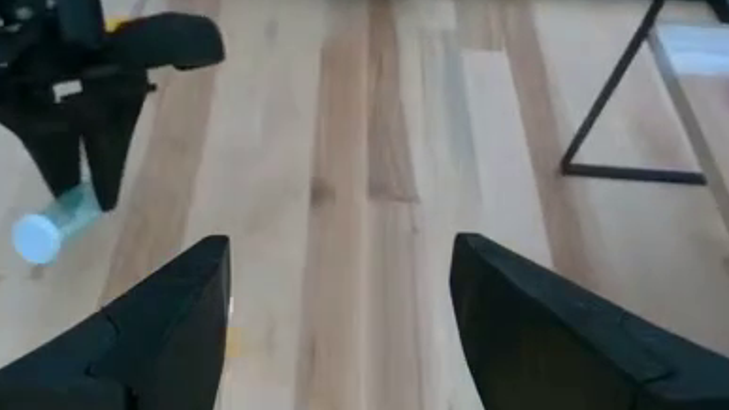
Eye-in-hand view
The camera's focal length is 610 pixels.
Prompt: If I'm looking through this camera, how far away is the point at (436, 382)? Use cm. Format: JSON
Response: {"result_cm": 39.4}

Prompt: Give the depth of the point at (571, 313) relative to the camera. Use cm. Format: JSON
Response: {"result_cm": 7.8}

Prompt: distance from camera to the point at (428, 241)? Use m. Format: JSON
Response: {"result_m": 0.454}

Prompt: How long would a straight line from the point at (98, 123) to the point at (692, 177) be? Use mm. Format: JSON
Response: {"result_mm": 453}

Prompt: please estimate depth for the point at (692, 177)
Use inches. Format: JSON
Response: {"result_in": 20.5}

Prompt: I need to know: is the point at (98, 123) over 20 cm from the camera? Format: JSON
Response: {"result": true}

